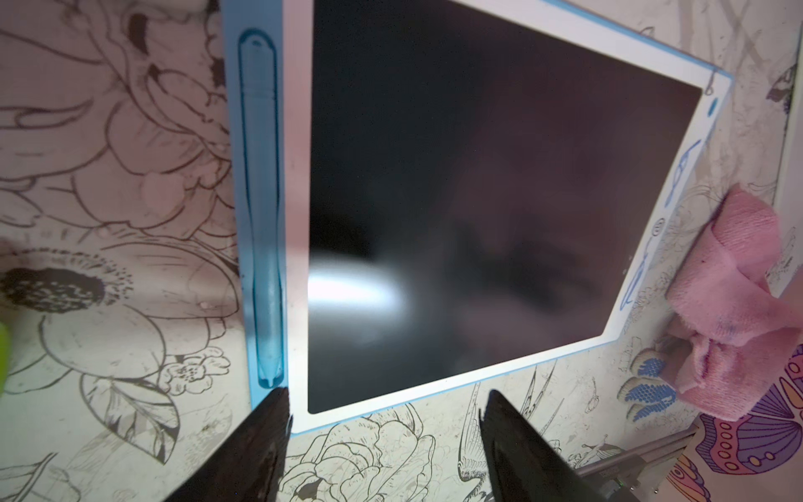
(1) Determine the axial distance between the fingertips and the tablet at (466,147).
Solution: 6.3 cm
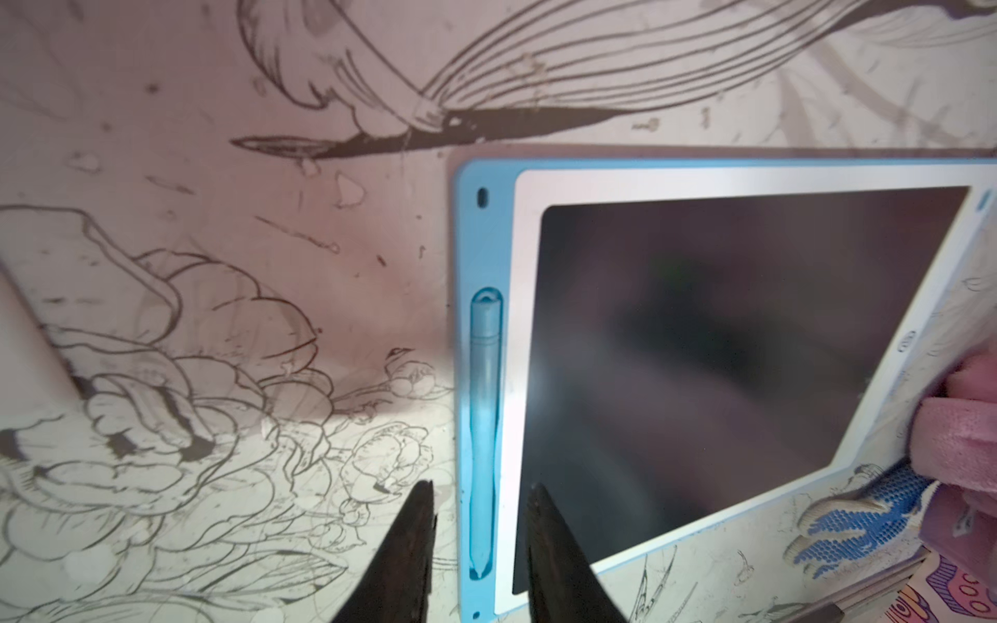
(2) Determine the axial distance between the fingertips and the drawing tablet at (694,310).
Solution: 5.6 cm
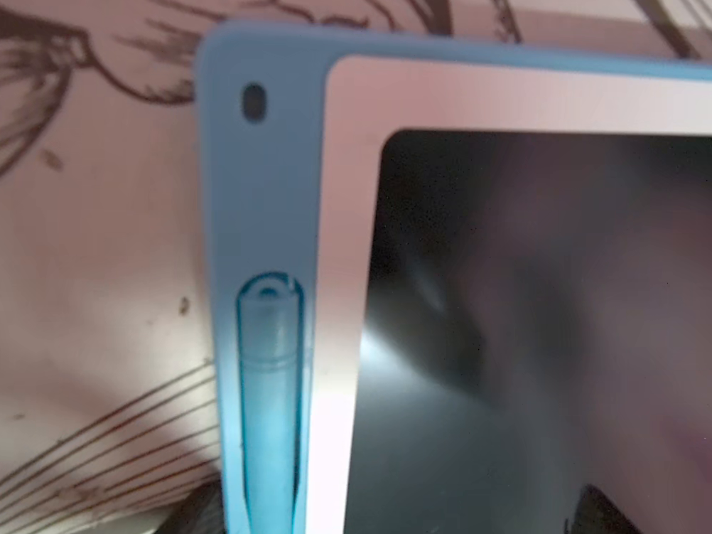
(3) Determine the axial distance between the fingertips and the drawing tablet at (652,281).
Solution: 1.8 cm
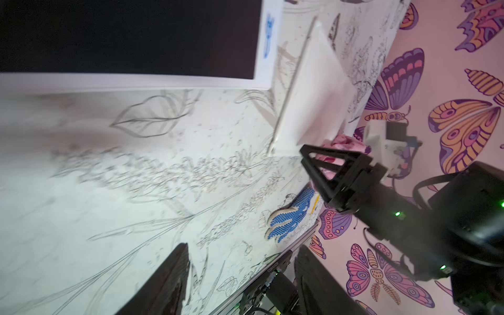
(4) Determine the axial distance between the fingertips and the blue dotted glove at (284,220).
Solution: 19.3 cm
